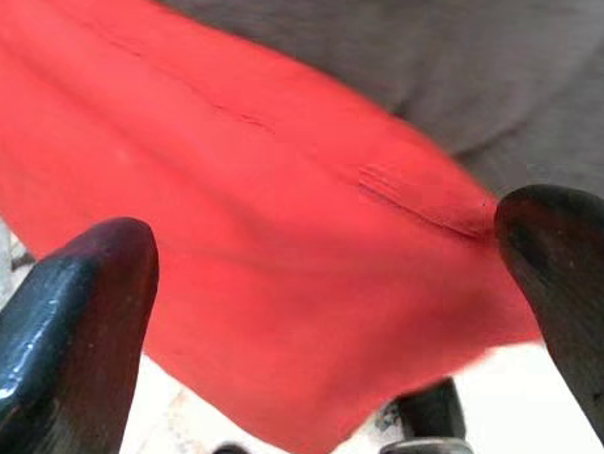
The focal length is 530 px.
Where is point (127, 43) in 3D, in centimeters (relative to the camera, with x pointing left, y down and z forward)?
(6.0, -6.3, 17.9)

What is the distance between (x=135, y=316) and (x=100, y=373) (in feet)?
0.057

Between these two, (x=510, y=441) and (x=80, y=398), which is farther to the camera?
(x=510, y=441)

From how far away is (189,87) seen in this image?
0.168 m

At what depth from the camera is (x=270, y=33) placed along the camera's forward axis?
0.533ft

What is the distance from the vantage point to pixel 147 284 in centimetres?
9.2

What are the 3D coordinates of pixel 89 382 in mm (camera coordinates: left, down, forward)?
(27, 19, 65)

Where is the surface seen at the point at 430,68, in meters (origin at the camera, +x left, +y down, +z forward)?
(-0.041, -0.050, 0.171)

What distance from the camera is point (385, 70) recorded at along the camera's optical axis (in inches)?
6.56

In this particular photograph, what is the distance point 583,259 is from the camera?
0.080 metres

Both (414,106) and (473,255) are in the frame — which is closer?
(473,255)

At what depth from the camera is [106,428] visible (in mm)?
72

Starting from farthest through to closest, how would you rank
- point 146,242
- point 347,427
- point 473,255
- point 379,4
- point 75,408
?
point 347,427 → point 379,4 → point 473,255 → point 146,242 → point 75,408

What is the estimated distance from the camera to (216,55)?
0.548 feet

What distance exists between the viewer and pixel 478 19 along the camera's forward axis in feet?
0.542

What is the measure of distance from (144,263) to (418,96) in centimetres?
12.1

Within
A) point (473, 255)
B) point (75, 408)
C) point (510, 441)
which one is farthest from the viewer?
point (510, 441)

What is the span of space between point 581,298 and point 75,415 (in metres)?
0.073

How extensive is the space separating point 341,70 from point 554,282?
0.100 meters

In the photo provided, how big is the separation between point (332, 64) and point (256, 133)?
33 millimetres

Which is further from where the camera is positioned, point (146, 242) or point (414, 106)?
point (414, 106)

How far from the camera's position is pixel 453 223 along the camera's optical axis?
118 mm

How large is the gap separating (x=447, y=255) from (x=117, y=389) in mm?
74
